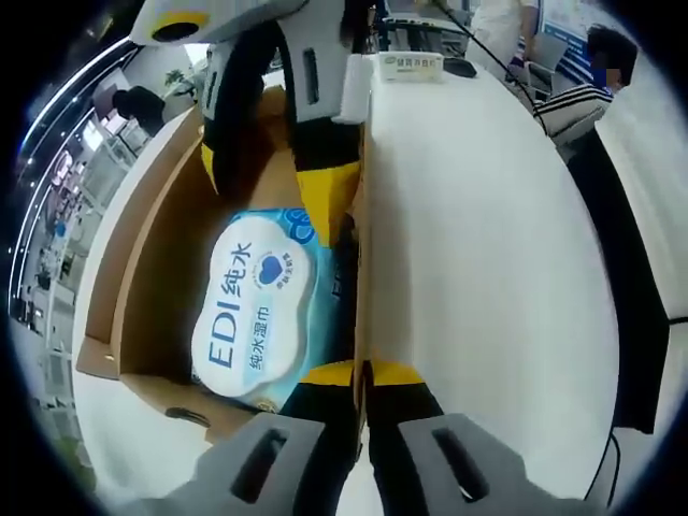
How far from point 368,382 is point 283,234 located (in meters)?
0.092

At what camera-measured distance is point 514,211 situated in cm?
18.1

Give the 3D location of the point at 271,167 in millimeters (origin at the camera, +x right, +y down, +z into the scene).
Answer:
(-104, -115, 244)

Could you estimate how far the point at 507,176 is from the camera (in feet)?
0.652

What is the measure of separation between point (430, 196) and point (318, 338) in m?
0.159

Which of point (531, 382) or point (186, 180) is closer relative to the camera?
point (531, 382)

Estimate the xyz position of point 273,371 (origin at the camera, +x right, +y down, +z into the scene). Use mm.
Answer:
(-41, 54, 97)

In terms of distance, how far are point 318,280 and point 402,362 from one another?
3.28 inches

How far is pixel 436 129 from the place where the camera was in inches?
9.52

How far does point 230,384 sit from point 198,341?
34 millimetres

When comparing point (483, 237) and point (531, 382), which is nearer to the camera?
point (531, 382)

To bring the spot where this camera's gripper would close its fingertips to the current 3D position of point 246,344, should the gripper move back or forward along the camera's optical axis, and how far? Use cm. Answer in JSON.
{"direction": "back", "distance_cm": 2.2}

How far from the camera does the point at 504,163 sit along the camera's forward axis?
0.207m

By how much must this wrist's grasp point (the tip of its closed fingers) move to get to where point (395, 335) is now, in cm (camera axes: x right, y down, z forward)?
(2.9, 0.2, 2.9)

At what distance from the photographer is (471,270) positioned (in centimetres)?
16.5

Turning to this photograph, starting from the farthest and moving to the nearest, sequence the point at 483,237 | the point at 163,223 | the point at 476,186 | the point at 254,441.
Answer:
the point at 476,186
the point at 483,237
the point at 163,223
the point at 254,441

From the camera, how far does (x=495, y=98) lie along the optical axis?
28.0 centimetres

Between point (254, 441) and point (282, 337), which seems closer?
point (254, 441)

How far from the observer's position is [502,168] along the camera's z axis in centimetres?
20.5

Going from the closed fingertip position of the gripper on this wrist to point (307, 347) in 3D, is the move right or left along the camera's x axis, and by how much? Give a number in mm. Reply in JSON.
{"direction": "left", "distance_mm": 22}

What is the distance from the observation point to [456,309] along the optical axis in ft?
0.507

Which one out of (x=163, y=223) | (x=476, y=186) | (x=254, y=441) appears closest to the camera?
(x=254, y=441)

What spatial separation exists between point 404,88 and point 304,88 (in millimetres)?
342

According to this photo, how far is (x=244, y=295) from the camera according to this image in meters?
0.113

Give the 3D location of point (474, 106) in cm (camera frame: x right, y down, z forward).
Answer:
(18.8, -24.8, 26.5)

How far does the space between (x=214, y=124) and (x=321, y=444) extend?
0.172 metres

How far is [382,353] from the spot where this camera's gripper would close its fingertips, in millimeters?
35
